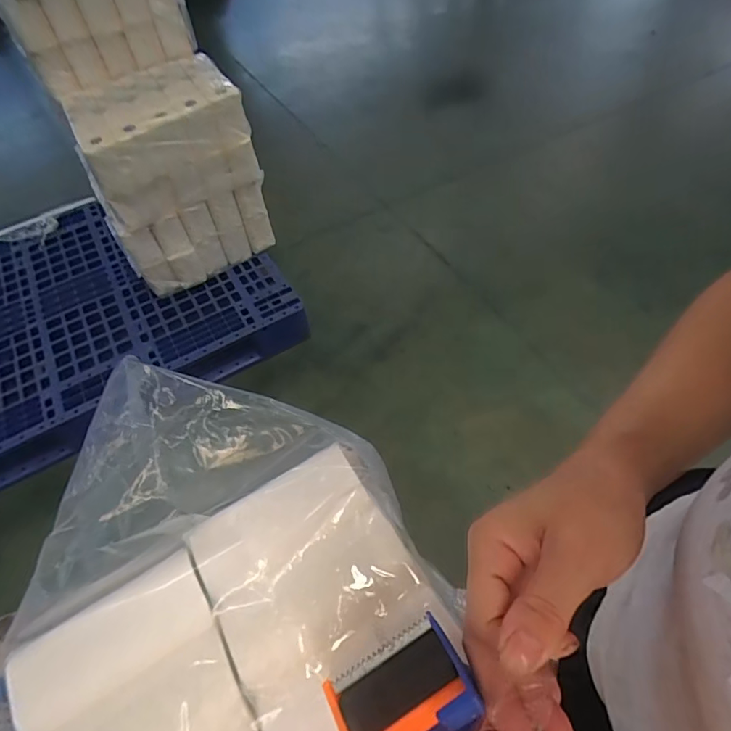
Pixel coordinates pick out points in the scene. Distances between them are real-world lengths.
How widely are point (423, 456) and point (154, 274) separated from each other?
988 millimetres

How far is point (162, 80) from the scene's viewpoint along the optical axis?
4.169 feet

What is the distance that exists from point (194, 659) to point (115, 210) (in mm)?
1263

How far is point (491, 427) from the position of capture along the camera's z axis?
4.928ft

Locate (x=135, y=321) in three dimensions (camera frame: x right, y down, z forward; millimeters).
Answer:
(-722, -138, 1528)

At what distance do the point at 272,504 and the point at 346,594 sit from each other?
3.24 inches

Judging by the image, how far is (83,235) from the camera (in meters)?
1.688

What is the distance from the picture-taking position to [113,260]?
163.1 centimetres

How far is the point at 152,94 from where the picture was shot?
4.090ft

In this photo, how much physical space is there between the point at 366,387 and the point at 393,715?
4.376 feet

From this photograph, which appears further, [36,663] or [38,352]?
[38,352]

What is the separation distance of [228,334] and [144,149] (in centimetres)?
56.0

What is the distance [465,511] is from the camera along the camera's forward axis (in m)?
1.454

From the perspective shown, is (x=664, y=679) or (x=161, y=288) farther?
(x=161, y=288)

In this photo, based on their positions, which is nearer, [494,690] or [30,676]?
[494,690]

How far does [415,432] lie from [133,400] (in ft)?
3.911

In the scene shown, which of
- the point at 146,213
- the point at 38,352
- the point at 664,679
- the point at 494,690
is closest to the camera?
the point at 494,690

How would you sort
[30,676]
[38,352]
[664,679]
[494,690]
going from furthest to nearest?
[38,352] → [30,676] → [664,679] → [494,690]

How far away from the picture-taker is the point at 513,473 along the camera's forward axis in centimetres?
144.8

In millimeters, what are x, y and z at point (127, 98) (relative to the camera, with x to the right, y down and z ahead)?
(-597, -672, 1226)

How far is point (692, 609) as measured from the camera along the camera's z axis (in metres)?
0.204

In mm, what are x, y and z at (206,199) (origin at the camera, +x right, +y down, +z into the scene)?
(-465, -484, 1423)

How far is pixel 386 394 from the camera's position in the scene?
1.510 meters
